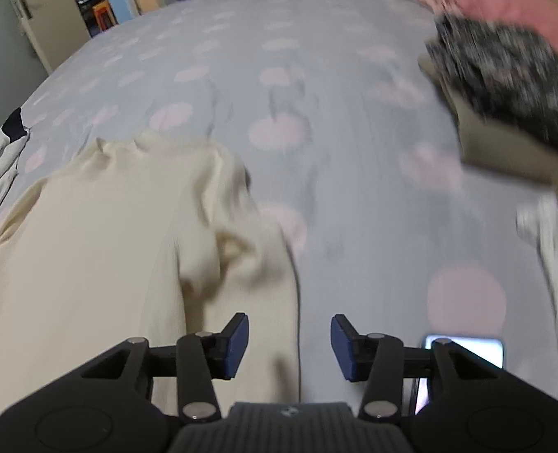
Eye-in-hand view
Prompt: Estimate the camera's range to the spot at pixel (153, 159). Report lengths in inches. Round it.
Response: Somewhere near 14 inches.

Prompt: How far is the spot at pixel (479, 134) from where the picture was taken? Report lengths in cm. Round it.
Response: Close to 24 centimeters.

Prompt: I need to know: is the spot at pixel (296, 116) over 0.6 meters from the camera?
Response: No.

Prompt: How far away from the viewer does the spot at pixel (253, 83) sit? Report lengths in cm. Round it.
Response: About 42 centimeters.

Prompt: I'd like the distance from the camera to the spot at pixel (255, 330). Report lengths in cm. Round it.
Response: That's 21 centimeters.

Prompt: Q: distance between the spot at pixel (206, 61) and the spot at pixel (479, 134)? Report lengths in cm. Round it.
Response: Straight line: 49 centimeters.

